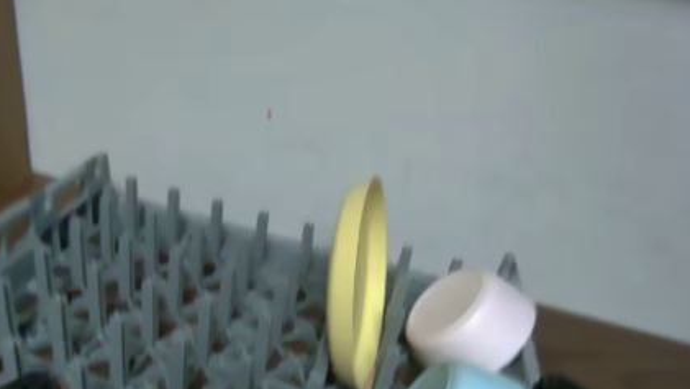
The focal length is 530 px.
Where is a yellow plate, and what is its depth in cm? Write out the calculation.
Position in the image: (346, 358)
Opposite edges: (348, 384), (366, 183)
Size in pixels = sqrt((366 - 348)^2 + (384 - 183)^2) = 202 px
Real size ≈ 16.1 cm
Depth = focal length * real size / size in pixels = 530 * 16.1 / 202 = 42.2 cm
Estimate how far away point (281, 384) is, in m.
0.476
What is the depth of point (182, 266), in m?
0.586
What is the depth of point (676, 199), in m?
0.574
